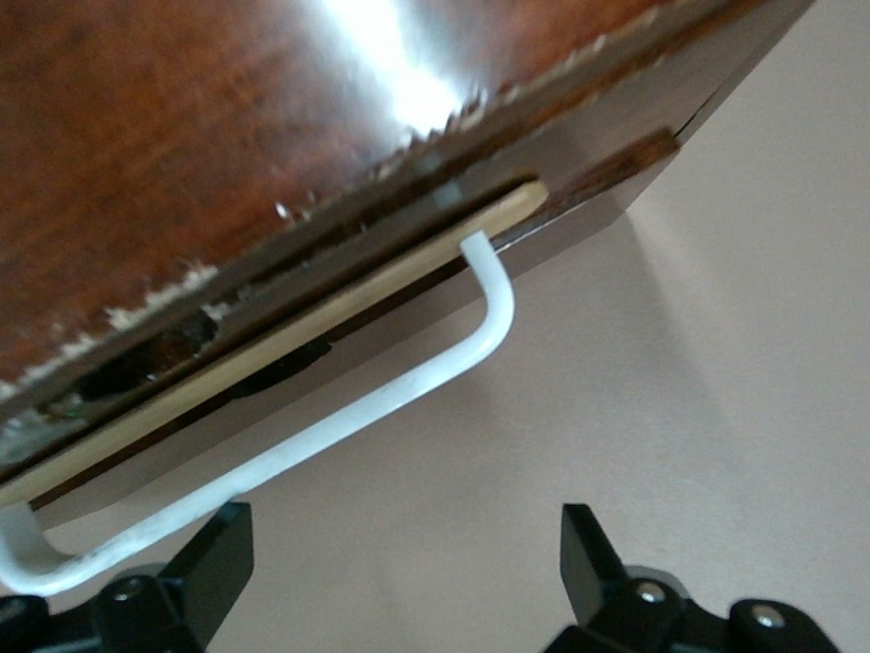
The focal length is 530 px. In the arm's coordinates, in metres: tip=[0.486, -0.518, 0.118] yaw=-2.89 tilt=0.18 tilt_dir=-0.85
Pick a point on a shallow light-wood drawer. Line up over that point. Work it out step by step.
Shallow light-wood drawer: pixel (272, 355)
Going straight down, the gripper lands at: (441, 461)
Gap right in the image ≈ -0.032 m
Gap up in the image ≈ 0.055 m
Image right, in the arm's axes = (cos(yaw), sin(yaw)) = (cos(-2.89), sin(-2.89)) = (-0.969, -0.249)
Image up, in the arm's axes = (-sin(yaw), cos(yaw)) = (0.249, -0.969)
Move = gap right × image right + gap up × image up = -0.032 × (-0.969, -0.249) + 0.055 × (0.249, -0.969) = (0.045, -0.045) m
New position = tip + move = (0.486, -0.518) + (0.045, -0.045) = (0.531, -0.563) m
Distance to move = √(0.045² + (-0.045)²) = 0.064 m
Lined up before moving (within 0.02 m)? 0.064 ≥ 0.02, so no
